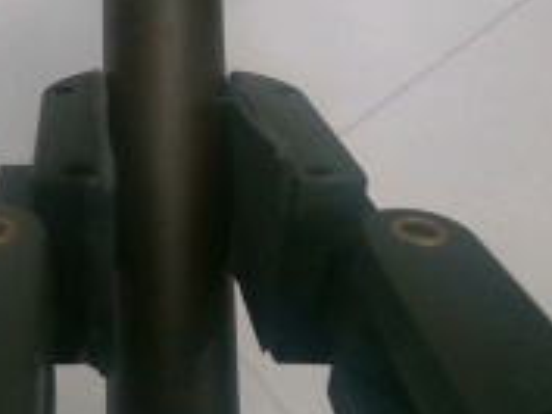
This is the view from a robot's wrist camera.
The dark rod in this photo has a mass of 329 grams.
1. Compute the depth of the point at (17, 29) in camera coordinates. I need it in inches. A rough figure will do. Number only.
8
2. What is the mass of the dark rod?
329 grams
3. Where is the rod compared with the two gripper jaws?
The rod is between the two jaws.
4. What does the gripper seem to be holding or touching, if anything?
A dark cylindrical rod
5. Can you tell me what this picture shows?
A close-up of a dark two-jawed gripper around an upright dark cylindrical rod, with a pale plain surface behind.
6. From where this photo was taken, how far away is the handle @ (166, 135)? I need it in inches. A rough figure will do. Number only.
4
